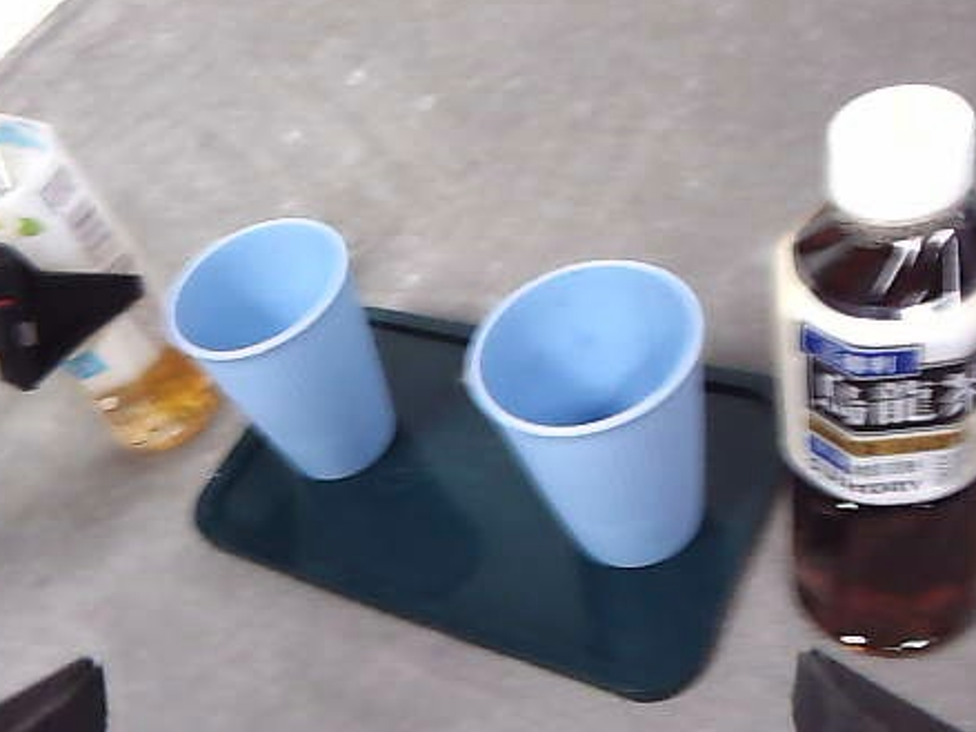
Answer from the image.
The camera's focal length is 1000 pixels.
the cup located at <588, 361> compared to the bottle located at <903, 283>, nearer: bottle
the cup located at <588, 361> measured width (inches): 3
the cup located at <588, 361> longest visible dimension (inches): 5
